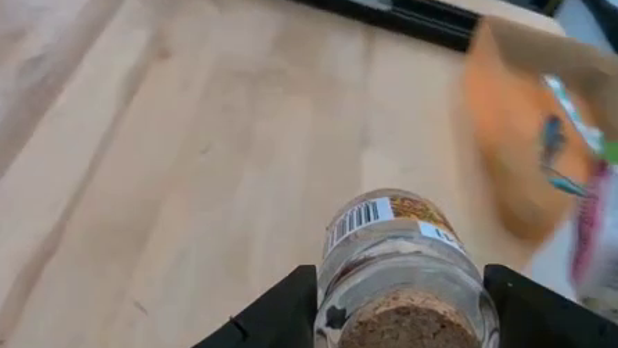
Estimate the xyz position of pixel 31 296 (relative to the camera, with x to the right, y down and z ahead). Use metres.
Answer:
(-0.151, 0.067, 0.255)

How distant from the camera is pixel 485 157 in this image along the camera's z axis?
42.1cm

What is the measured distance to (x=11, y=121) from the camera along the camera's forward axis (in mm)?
329

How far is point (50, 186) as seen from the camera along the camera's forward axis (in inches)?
11.92

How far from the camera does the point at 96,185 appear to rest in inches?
12.20

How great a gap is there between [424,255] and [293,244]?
0.755 ft

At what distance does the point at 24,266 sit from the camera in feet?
0.869

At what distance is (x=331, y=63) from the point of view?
462mm

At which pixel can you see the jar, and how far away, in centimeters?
(406, 300), 7.8 centimeters

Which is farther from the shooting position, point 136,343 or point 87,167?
point 87,167

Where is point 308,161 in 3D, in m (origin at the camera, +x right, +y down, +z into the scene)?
(0.001, -0.010, 0.367)

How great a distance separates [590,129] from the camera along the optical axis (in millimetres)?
497

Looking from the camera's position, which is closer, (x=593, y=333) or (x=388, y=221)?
(x=593, y=333)

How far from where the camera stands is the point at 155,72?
1.292 ft

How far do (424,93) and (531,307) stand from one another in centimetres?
41.6

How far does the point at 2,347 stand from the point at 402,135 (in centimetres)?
32.7

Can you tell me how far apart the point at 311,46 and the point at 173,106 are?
16.8cm

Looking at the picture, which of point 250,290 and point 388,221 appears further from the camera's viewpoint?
point 250,290
